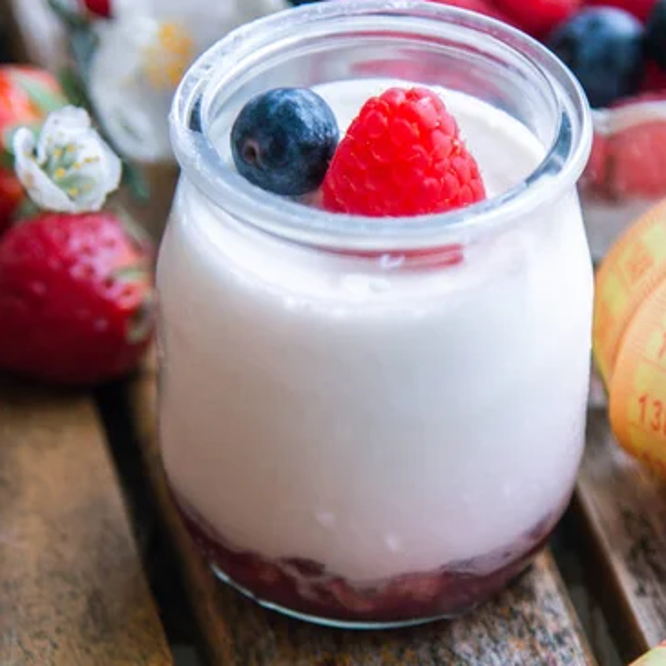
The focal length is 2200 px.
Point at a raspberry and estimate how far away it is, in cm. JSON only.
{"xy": [402, 159], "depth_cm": 32.5}
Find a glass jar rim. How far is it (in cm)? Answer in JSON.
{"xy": [356, 225], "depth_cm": 31.4}
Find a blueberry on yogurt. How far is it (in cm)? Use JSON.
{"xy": [285, 141], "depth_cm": 33.1}
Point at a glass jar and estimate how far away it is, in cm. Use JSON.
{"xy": [376, 329], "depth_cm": 32.0}
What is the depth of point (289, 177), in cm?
33.5
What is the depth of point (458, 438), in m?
0.334
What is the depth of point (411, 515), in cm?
34.1
